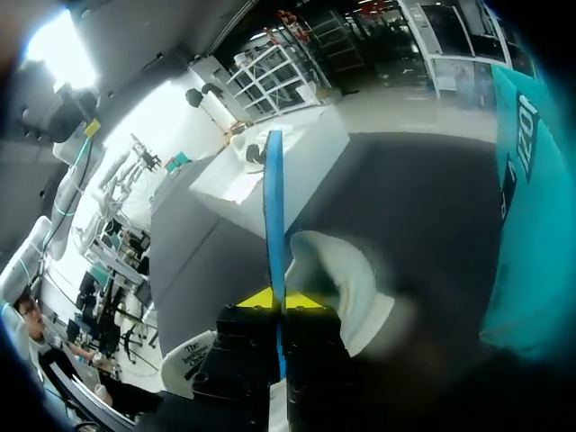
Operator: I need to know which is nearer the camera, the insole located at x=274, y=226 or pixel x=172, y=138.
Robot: insole located at x=274, y=226
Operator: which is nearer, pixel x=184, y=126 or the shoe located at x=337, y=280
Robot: shoe located at x=337, y=280
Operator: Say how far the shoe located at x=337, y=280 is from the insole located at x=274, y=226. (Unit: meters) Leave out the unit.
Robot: 0.06
